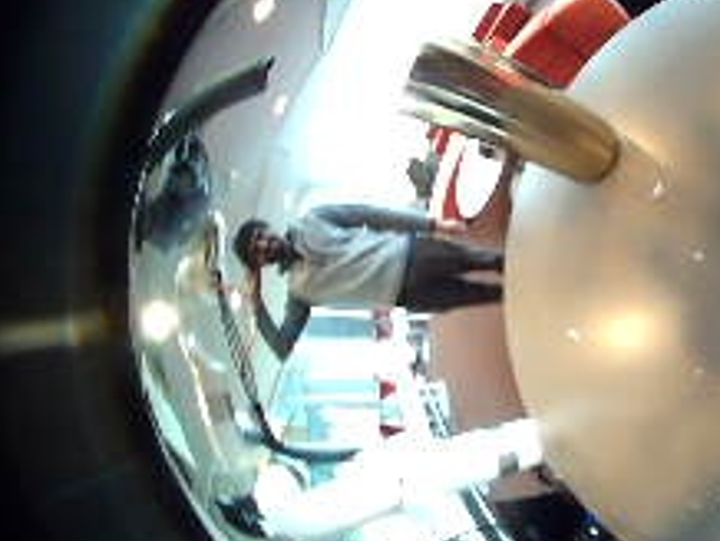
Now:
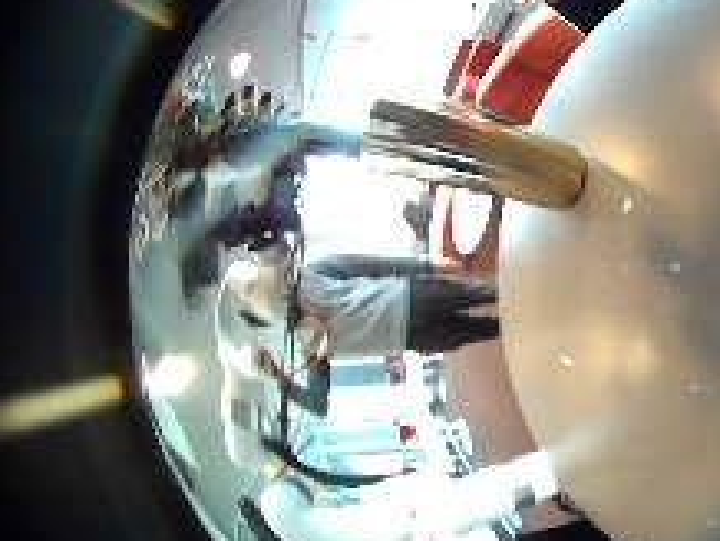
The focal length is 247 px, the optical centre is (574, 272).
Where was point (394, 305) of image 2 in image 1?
[392, 260]
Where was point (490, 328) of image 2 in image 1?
[488, 294]
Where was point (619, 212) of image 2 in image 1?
[647, 195]
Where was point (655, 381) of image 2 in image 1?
[655, 362]
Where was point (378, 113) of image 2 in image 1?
[420, 55]
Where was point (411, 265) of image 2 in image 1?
[414, 222]
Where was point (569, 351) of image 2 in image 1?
[576, 325]
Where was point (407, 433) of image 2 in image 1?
[387, 390]
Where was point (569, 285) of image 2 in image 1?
[581, 260]
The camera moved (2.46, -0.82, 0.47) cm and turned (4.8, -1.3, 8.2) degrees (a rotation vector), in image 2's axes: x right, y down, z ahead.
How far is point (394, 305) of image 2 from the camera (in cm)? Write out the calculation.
In image 1: (392, 260)
Lens distortion: too large to triangulate
Depth by eye ≈ 86.3 cm
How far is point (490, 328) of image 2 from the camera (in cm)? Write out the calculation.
In image 1: (488, 294)
Lens distortion: small
With the camera's turn undone = (488, 294) rotated by (-4.8, 1.3, -8.2) degrees = (499, 327)
Parallax in x = 499 - 490 = 9 px, too small to triangulate
Depth by eye ≈ 121.3 cm
